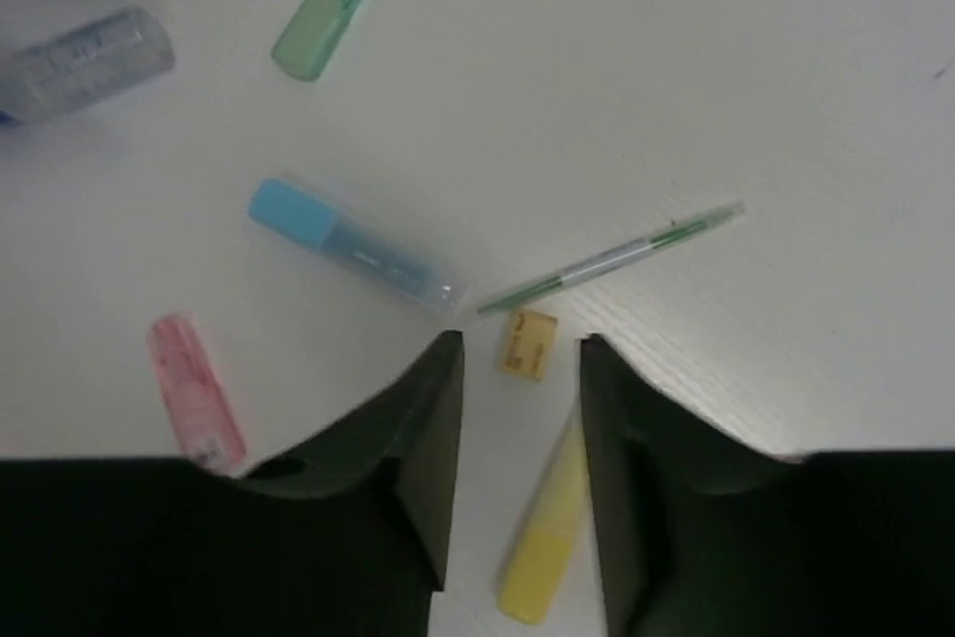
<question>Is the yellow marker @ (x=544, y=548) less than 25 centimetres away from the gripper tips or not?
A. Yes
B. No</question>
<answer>A</answer>
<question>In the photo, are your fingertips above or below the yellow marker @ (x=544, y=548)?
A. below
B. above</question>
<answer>B</answer>
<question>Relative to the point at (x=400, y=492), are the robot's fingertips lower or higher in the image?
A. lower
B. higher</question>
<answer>B</answer>
